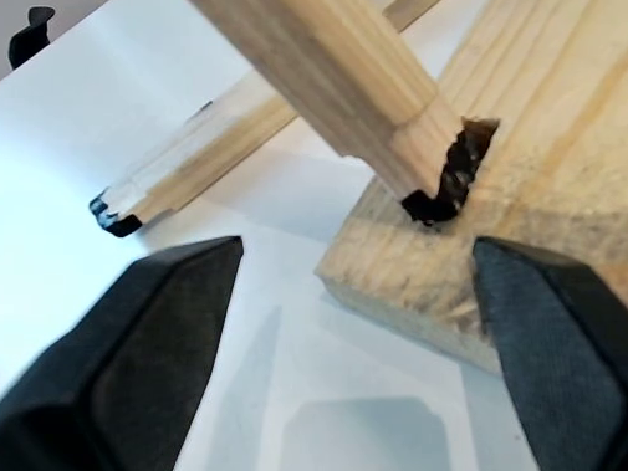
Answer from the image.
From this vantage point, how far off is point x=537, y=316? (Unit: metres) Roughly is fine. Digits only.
0.07
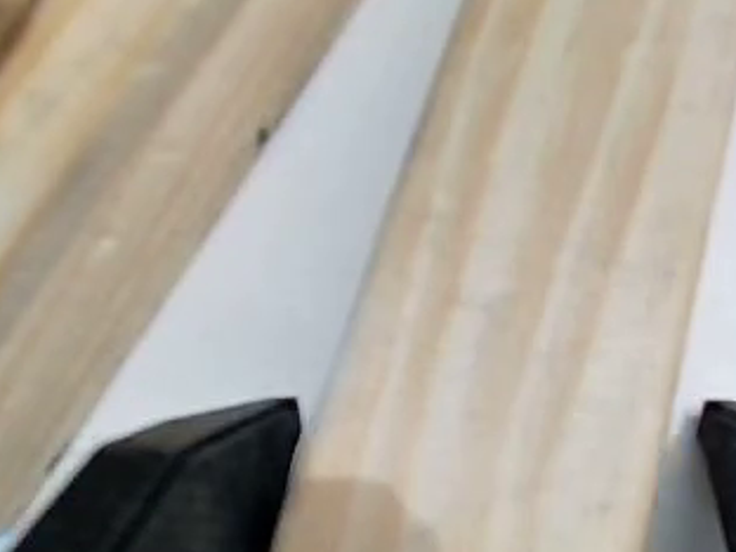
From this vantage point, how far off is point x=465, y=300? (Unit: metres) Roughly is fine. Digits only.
0.09
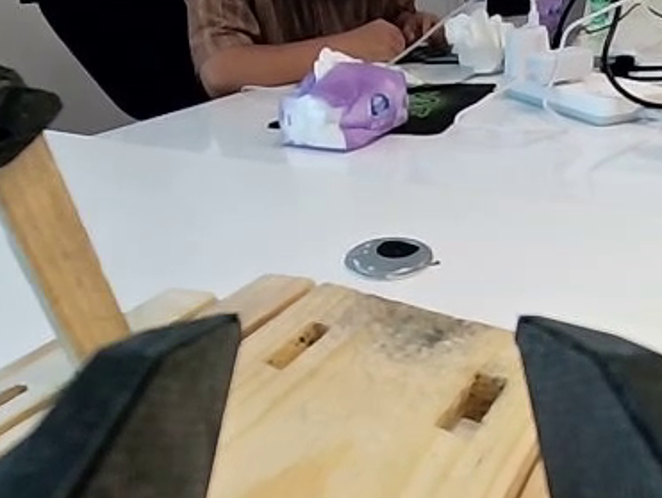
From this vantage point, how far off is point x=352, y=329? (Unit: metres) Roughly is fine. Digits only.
0.25
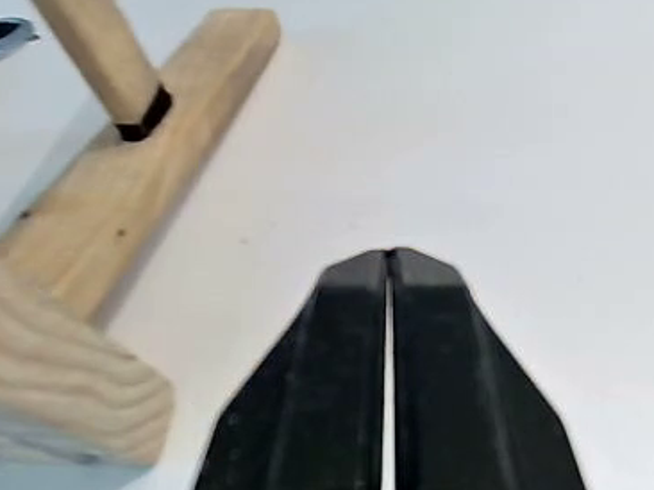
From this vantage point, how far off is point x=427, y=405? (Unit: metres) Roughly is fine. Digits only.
0.06
